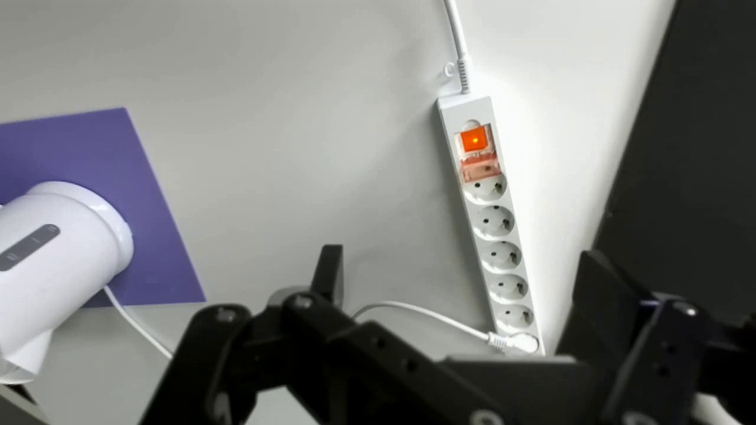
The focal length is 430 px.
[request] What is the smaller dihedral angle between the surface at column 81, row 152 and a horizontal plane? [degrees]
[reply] 1
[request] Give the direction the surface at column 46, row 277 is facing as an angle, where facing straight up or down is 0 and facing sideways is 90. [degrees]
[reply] 88
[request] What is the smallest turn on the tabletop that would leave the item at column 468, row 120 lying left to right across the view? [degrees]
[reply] 72
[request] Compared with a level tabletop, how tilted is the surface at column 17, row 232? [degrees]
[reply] 87
